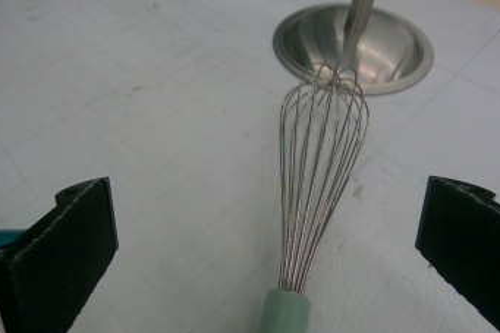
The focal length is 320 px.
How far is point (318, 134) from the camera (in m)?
0.242
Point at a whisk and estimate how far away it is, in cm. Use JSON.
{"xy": [323, 121], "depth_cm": 24.9}
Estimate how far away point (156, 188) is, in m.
0.219
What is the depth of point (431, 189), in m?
0.085
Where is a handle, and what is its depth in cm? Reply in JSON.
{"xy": [286, 308], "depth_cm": 14.5}
